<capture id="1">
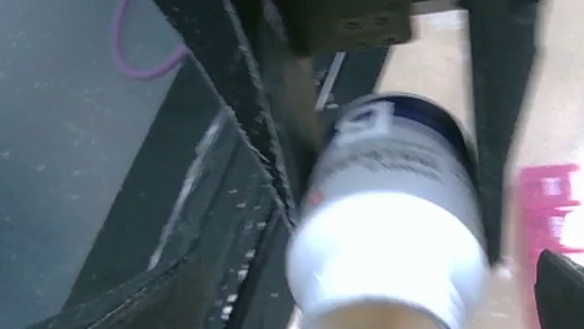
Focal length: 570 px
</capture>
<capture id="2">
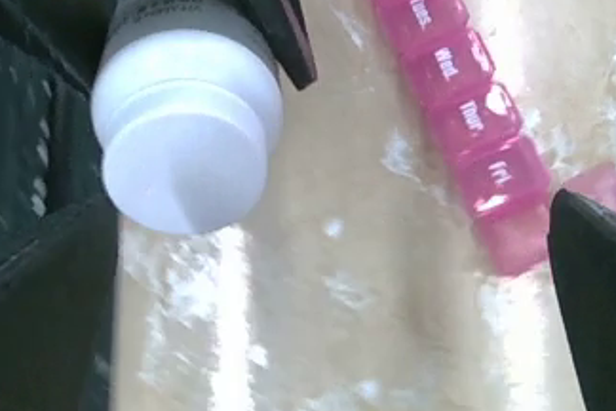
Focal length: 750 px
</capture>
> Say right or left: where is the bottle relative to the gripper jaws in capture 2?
left
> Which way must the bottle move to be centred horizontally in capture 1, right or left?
left
